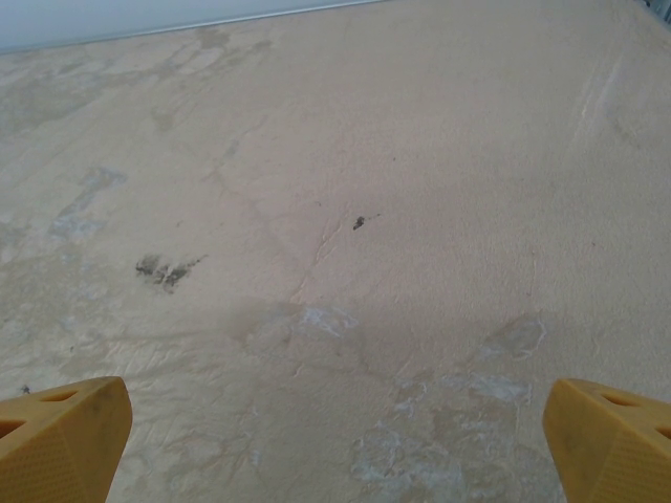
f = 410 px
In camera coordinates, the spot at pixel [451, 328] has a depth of 167 mm.
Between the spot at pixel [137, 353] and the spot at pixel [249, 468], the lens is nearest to the spot at pixel [249, 468].
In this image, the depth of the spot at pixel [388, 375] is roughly 158 mm.
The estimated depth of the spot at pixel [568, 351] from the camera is 155 mm.
